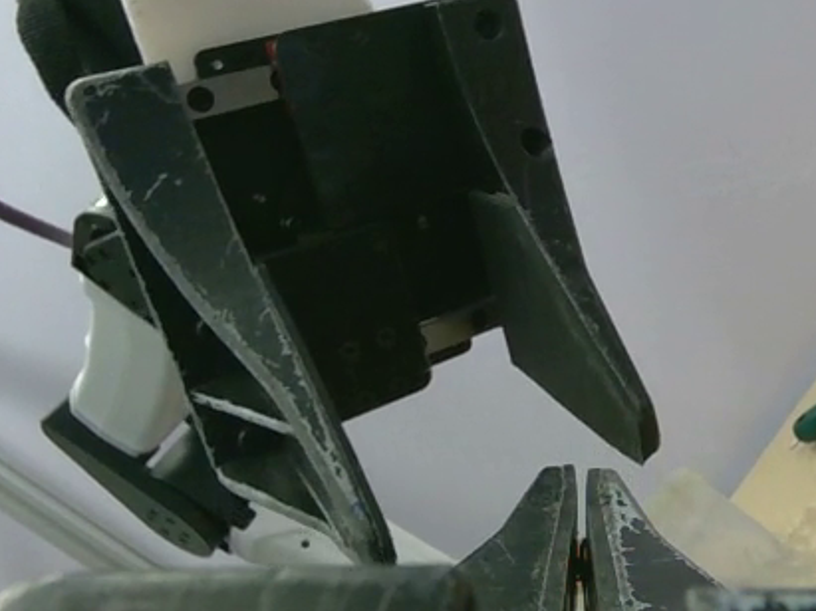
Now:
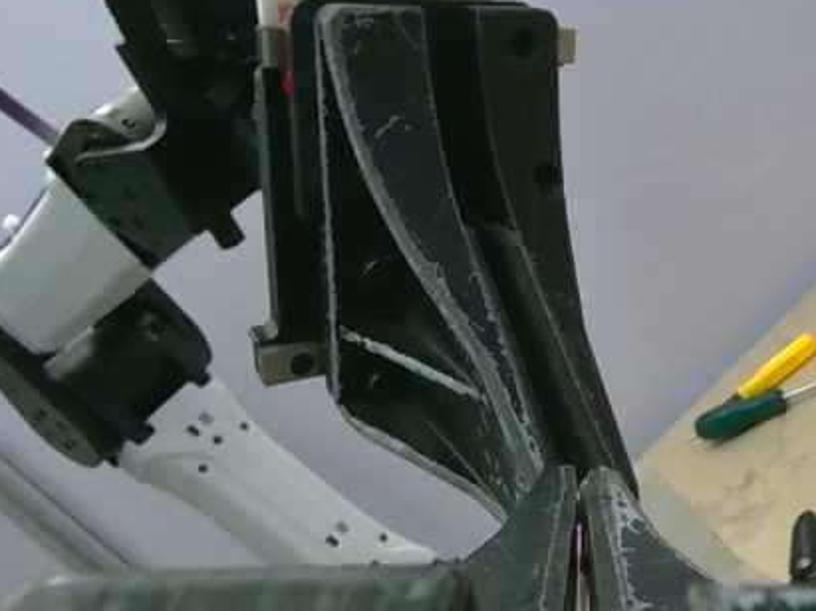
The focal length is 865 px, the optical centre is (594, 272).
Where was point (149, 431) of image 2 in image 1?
[251, 515]
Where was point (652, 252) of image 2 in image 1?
[722, 263]
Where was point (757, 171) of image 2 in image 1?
[814, 162]
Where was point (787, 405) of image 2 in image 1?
out of view
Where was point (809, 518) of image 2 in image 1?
out of view
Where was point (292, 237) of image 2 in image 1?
moved
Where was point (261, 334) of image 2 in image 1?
moved
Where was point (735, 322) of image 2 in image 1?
out of view
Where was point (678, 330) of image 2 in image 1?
[764, 336]
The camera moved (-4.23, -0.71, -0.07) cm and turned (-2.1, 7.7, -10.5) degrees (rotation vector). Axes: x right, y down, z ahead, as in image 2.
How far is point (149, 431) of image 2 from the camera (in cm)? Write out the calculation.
Match in image 1: (251, 515)
Lens distortion: small
Corrected for the turn = (251, 515) rotated by (2.1, -7.7, 10.5) degrees = (73, 415)
Parallax in x = 73 - 149 = -76 px
Pixels from centre = 73 - 594 = -521 px
Depth = (focal length * move right - pixels from centre * move ahead) / parallax = (865 * (-4.23) - (-521) * (-0.07)) / (-76) = (-3658.95 - 36.47) / (-76) = -3695.42 / (-76) = 48.6 cm
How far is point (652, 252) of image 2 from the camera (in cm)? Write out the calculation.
Match in image 1: (722, 263)
Lens distortion: small
Corrected for the turn = (722, 263) rotated by (2.1, -7.7, 10.5) degrees = (608, 244)
Parallax in x = 608 - 652 = -44 px
Pixels from centre = 608 - 594 = 14 px
Depth = (focal length * move right - pixels from centre * move ahead) / parallax = (865 * (-4.23) - 14 * (-0.07)) / (-44) = (-3658.95 - (-0.98)) / (-44) = -3657.97 / (-44) = 83.1 cm
